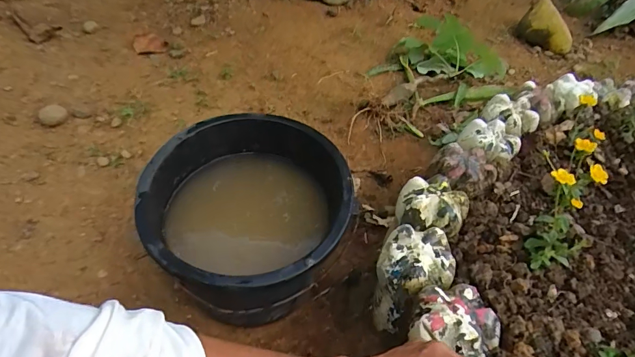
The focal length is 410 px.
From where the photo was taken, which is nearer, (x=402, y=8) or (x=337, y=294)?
(x=337, y=294)

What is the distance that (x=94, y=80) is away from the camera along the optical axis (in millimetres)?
1065

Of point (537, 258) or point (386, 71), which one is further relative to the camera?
point (386, 71)

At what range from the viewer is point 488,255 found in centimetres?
52.2

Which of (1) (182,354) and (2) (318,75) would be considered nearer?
(1) (182,354)

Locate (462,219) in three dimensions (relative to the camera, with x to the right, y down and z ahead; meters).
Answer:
(0.196, 0.055, 0.554)

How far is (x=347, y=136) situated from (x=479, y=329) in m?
0.58

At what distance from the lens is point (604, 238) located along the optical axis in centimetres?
54.6

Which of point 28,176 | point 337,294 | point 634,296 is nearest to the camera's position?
point 634,296

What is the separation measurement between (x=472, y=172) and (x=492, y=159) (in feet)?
0.24

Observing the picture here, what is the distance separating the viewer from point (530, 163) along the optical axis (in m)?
0.65

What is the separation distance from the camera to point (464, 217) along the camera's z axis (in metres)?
0.56

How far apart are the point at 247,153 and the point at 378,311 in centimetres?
30.4

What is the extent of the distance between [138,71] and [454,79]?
33.61 inches

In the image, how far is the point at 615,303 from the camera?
1.558 feet

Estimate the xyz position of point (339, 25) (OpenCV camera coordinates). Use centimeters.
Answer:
(7.8, -53.1, 142.6)

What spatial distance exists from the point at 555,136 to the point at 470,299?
41.8 cm

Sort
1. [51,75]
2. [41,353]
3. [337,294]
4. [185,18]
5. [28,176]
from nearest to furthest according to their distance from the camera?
[41,353] < [337,294] < [28,176] < [51,75] < [185,18]

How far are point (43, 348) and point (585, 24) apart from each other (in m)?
2.00

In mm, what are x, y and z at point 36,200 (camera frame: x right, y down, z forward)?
(-516, 40, 754)

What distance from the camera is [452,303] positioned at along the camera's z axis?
1.425 ft

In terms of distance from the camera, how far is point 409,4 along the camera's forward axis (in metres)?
1.51

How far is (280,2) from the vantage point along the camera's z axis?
54.79 inches
